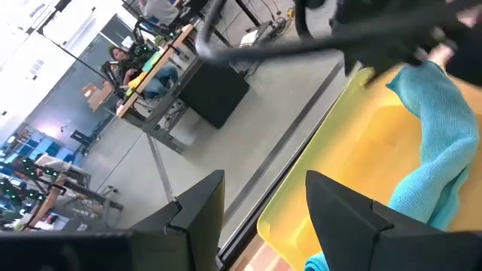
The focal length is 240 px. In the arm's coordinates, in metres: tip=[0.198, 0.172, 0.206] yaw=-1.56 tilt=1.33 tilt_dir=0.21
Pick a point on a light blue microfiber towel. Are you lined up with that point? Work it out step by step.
Light blue microfiber towel: pixel (424, 199)
Where the gripper would land if lowered vertically: below the picture
Error right in the picture ≈ 0.059 m
Error up in the picture ≈ 0.047 m
Picture right, in the arm's axes = (cos(yaw), sin(yaw)) = (cos(-1.56), sin(-1.56)) = (0.011, -1.000)
Picture up, in the arm's axes = (-sin(yaw), cos(yaw)) = (1.000, 0.011)
Move = error right × picture right + error up × picture up = 0.059 × (0.011, -1.000) + 0.047 × (1.000, 0.011) = (0.048, -0.058) m
Goal = tip + move = (0.198, 0.172) + (0.048, -0.058) = (0.246, 0.114) m
Length of the move = √(0.048² + (-0.058)²) = 0.075 m
Lined up (within 0.02 m)? 0.075 ≥ 0.02, so no
